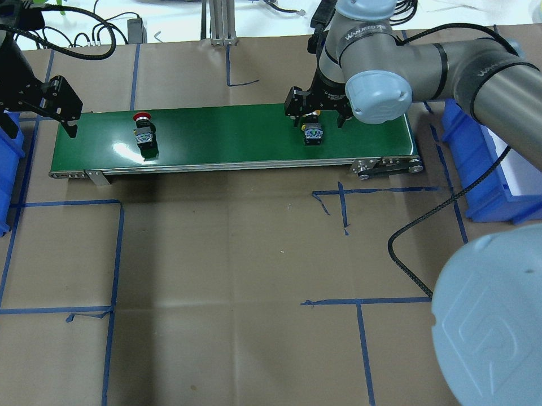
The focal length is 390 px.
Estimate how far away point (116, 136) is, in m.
0.89
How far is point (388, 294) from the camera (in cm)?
77.5
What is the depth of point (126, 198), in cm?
89.9
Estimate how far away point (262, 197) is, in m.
0.88
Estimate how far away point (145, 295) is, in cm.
80.2
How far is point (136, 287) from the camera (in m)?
0.81
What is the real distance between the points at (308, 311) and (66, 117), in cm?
55.8
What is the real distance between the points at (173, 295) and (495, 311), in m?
0.64
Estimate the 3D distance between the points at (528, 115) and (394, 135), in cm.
46.0
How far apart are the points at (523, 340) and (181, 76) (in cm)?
96.4
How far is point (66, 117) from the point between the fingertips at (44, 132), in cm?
7.4
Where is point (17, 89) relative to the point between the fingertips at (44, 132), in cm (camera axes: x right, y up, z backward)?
2.1, 3.0, 11.9
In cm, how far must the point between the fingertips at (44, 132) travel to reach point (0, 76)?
14.8
